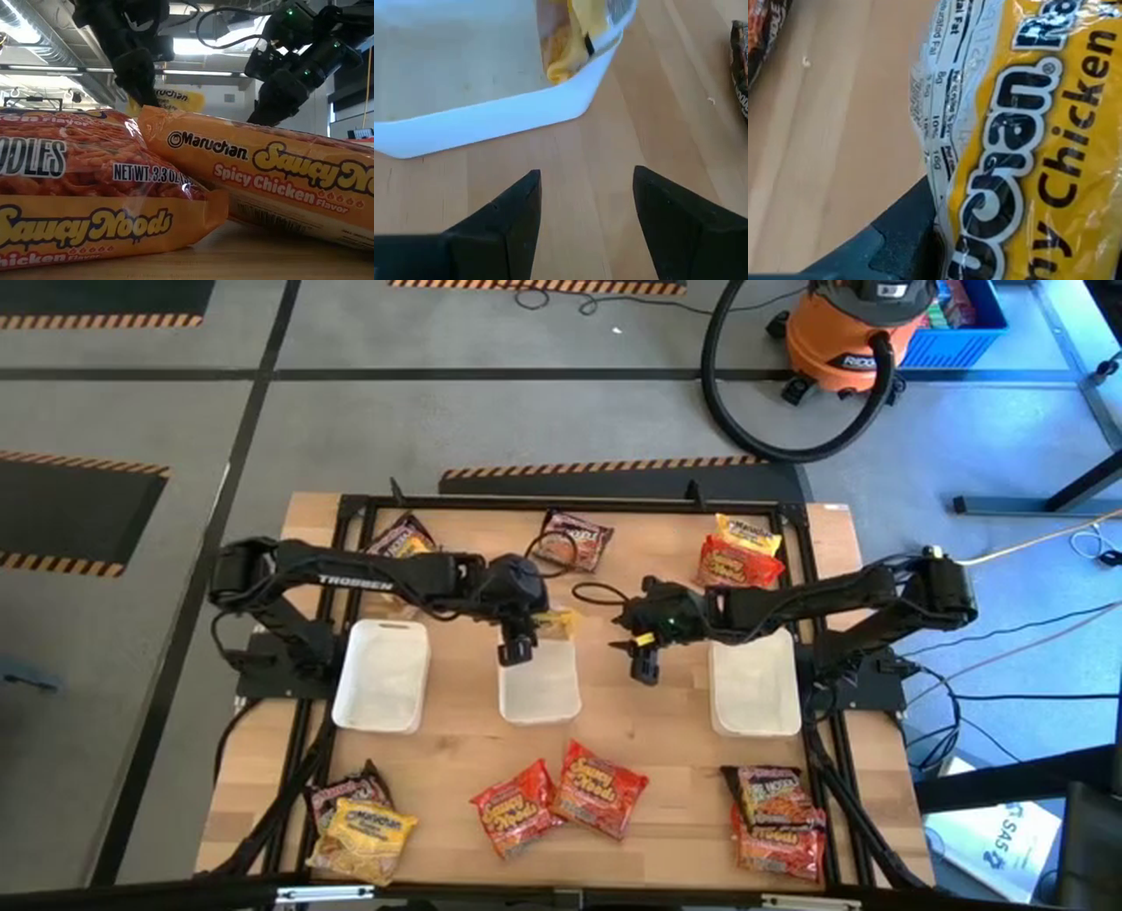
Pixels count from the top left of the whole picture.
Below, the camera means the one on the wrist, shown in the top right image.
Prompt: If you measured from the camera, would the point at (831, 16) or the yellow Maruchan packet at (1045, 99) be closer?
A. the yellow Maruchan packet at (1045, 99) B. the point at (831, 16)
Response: A

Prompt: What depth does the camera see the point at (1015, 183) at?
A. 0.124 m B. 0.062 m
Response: B

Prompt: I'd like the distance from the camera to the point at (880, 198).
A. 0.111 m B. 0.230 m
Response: B

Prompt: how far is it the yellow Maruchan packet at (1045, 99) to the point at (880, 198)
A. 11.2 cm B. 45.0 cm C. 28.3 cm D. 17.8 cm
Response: D

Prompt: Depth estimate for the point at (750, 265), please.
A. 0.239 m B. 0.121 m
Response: A

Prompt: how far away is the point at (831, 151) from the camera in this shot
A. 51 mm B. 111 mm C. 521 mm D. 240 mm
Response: D

